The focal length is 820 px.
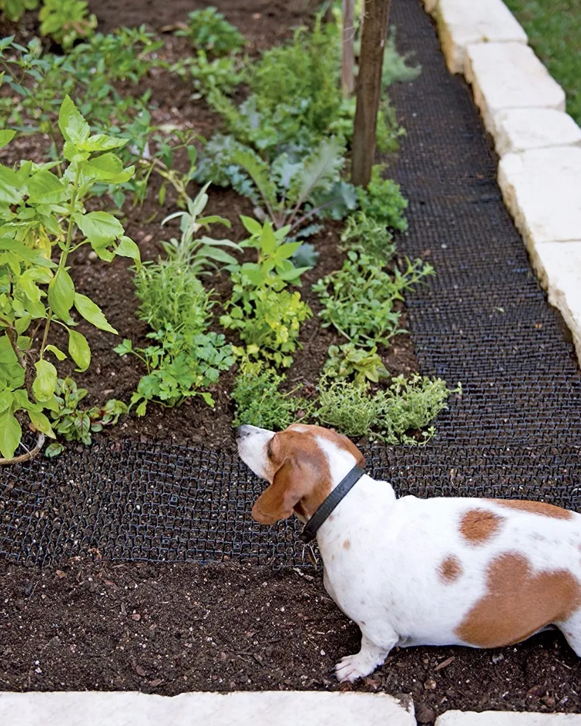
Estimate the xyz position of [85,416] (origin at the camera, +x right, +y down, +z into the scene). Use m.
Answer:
(-0.85, 0.22, 3.39)

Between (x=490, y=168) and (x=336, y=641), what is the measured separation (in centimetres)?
335

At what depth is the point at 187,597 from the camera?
2.92 meters

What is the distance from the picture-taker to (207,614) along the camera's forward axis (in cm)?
287

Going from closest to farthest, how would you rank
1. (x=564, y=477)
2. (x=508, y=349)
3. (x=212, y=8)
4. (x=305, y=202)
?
1. (x=564, y=477)
2. (x=508, y=349)
3. (x=305, y=202)
4. (x=212, y=8)

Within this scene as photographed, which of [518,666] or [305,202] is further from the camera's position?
[305,202]

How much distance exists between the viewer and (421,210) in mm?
4789

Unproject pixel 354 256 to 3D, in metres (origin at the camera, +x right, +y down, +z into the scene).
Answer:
(0.34, -0.56, 4.27)

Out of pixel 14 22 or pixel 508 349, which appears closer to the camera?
pixel 508 349

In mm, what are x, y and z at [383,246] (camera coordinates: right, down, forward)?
(499, -626, 4401)

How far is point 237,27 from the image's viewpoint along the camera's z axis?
6.37m

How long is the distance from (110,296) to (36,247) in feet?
3.10

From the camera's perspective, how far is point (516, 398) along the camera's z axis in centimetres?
365

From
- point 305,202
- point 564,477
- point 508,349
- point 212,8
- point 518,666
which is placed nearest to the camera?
point 518,666

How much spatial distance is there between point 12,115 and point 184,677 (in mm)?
3922

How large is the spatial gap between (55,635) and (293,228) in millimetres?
2576

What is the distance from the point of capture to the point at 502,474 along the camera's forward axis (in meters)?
3.30

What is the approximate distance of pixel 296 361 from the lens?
3.87 m

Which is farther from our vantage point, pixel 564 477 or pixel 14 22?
pixel 14 22

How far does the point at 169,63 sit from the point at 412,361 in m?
3.28

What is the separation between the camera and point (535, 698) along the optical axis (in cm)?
262

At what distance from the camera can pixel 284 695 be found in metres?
2.50

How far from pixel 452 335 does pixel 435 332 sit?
0.27ft
